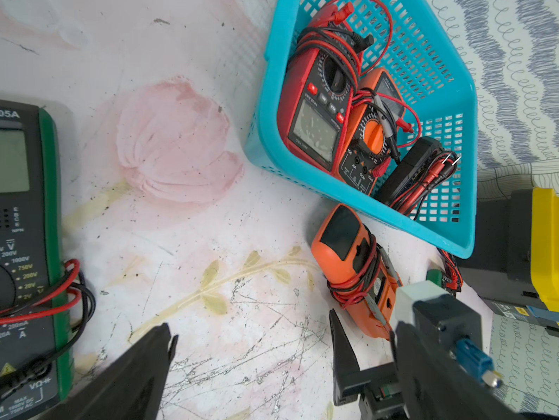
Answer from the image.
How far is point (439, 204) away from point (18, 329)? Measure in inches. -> Around 17.7 inches
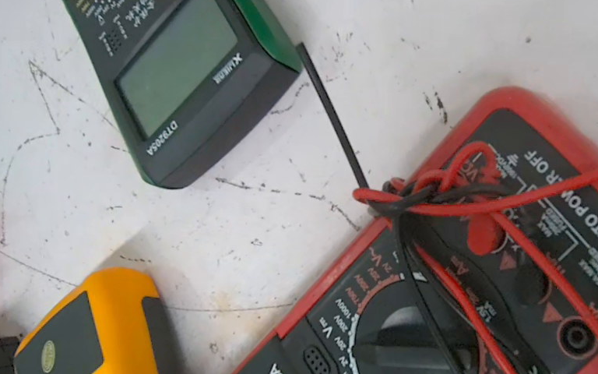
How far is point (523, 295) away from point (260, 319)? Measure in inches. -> Around 5.3 inches
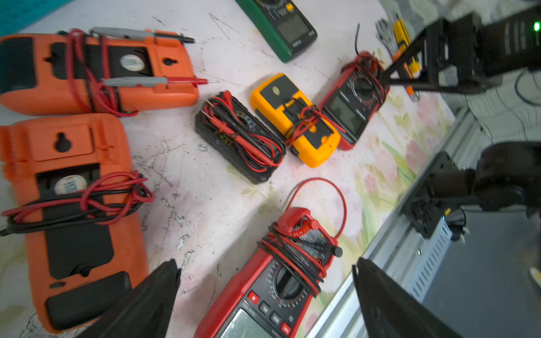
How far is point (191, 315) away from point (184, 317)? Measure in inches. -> Around 0.3 inches
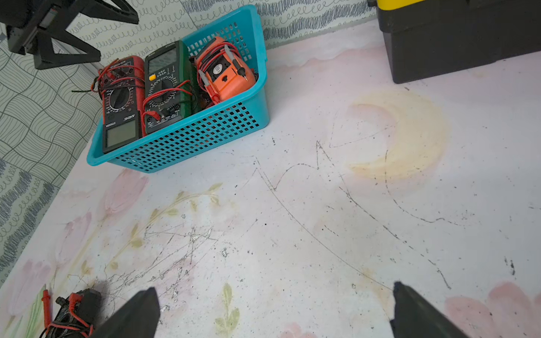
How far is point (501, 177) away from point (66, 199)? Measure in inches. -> Around 32.0 inches
